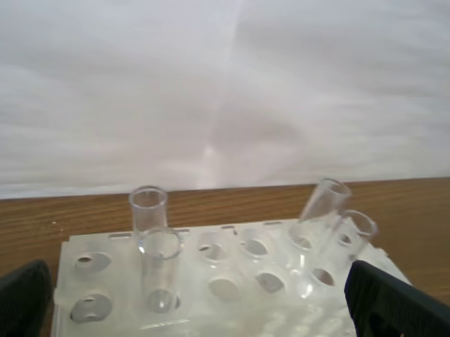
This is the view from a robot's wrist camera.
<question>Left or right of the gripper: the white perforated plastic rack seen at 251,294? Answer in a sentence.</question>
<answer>To grasp the white perforated plastic rack seen at 251,294, the jaws have to slide right.</answer>
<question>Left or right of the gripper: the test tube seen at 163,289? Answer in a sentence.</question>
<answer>To grasp the test tube seen at 163,289, the jaws have to slide left.</answer>
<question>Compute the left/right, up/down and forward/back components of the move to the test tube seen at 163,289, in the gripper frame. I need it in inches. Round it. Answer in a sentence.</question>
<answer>In the end effector's own frame, reaching the test tube seen at 163,289 takes a move of 1 in to the left, 2 in down and 1 in forward.</answer>
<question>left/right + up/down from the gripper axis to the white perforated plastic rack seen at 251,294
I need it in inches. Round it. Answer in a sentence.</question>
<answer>The alignment correction needed for the white perforated plastic rack seen at 251,294 in gripper coordinates is 1 in to the right and 2 in down.</answer>
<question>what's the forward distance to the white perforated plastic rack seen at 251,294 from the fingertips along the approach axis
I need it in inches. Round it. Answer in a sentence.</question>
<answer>Measured along the approach axis, the fingertips are short of the white perforated plastic rack seen at 251,294 by 2 in.</answer>
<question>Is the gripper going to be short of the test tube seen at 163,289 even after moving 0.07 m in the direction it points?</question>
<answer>no</answer>
